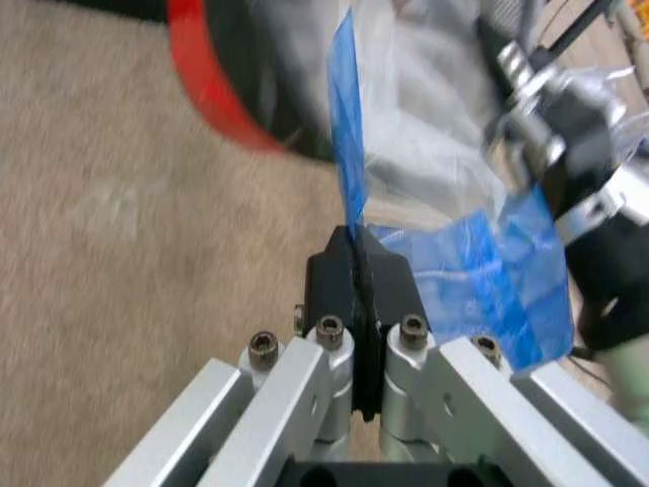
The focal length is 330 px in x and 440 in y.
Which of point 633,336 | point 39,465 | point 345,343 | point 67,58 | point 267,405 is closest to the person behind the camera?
point 267,405

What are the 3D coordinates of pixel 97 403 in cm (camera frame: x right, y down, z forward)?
(-23.9, 12.6, 34.5)

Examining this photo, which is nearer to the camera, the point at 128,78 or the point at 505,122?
the point at 505,122

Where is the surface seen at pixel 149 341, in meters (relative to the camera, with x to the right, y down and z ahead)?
(-0.204, 0.085, 0.383)

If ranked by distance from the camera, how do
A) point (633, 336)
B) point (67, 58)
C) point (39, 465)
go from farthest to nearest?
point (67, 58) → point (39, 465) → point (633, 336)

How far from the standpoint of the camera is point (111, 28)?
45.2 cm

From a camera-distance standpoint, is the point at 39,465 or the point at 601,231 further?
the point at 39,465

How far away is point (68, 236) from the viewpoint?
1.199 feet

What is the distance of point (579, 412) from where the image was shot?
0.064m

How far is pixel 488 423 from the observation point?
0.062 meters

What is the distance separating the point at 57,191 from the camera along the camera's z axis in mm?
373

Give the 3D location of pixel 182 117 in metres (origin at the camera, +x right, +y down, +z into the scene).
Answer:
(-0.208, -0.141, 0.482)

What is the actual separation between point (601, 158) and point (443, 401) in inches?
7.84

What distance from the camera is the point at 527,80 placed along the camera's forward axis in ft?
0.739

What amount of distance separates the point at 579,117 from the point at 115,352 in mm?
449

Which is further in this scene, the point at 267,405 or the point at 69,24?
the point at 69,24

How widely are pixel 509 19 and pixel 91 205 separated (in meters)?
0.451

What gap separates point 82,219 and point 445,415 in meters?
0.435

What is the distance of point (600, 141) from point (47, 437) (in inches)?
19.38

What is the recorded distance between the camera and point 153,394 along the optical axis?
0.375 metres

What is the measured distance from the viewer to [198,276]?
1.415 feet

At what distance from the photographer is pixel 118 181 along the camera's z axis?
41.1cm

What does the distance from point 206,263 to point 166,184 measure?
0.317 ft
